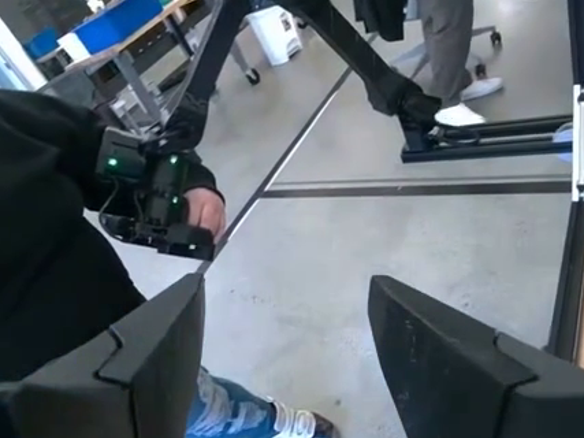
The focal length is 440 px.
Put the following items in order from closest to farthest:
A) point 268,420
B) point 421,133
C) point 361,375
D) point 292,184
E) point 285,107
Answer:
point 421,133
point 268,420
point 361,375
point 292,184
point 285,107

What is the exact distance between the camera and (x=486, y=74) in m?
2.65

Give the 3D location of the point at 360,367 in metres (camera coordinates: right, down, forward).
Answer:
(0.228, 0.503, 1.535)

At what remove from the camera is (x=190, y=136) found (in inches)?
18.30

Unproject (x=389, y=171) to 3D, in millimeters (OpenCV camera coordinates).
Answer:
(489, -242, 2329)

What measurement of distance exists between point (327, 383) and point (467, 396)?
5.117 feet

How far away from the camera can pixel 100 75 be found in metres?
3.48

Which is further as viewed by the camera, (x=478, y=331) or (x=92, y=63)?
(x=92, y=63)

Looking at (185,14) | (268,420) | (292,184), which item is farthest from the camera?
(185,14)

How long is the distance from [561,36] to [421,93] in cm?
239.1

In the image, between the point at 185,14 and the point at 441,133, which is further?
the point at 185,14

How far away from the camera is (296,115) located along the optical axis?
336.3 centimetres

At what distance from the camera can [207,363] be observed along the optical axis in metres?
1.82

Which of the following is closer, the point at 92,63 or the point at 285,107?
the point at 92,63

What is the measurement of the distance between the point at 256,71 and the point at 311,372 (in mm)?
3625

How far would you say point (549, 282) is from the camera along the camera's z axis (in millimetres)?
1507

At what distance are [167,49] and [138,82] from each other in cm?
118.5

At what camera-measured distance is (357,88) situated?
3265mm

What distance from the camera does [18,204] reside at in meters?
0.44

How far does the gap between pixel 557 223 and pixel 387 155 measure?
0.97 m

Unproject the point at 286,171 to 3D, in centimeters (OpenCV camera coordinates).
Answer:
(-4.0, -29.3, 277.1)

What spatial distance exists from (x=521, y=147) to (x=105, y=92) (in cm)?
347.2

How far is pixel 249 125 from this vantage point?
360.4 centimetres
